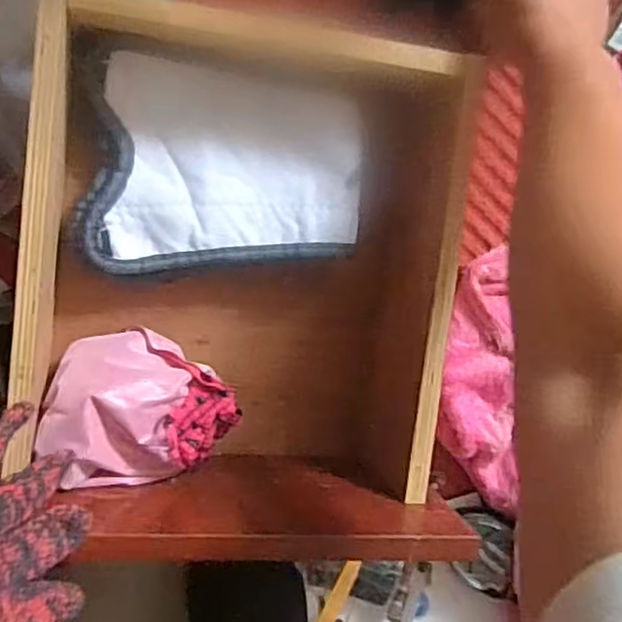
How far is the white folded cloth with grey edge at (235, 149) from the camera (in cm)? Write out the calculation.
Opposite edges: (80, 204), (360, 202)
Physical size ≈ 19.1 cm
Size in pixels = √((360 − 80)² + (204 − 202)²) = 280 px
Focal length ≈ 670 px
Depth = focal length × physical size ÷ size in pixels = 670 × 19.1 ÷ 280 = 45.7 cm
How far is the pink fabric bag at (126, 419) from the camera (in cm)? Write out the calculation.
Opposite edges: (41, 410), (240, 410)
Physical size ≈ 13.3 cm
Size in pixels = 240 − 41 = 199 px
Depth = focal length × physical size ÷ size in pixels = 670 × 13.3 ÷ 199 = 44.8 cm
